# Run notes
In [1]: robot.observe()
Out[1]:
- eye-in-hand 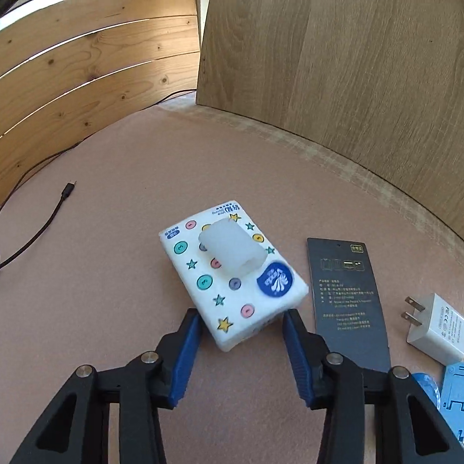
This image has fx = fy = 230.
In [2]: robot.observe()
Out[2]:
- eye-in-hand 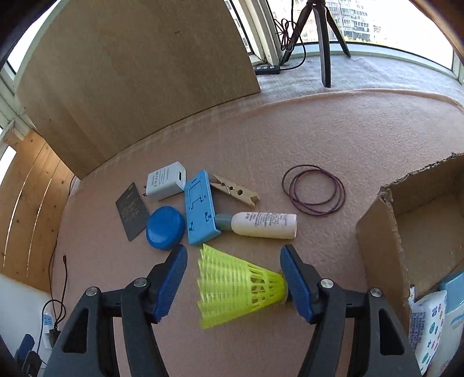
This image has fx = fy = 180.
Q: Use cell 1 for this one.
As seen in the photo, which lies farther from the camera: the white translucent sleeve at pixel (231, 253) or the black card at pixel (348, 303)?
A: I think the black card.
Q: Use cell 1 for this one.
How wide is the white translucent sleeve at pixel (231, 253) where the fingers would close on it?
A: roughly 1.9 centimetres
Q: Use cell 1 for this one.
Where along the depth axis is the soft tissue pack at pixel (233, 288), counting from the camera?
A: It's about 10.3 centimetres away.
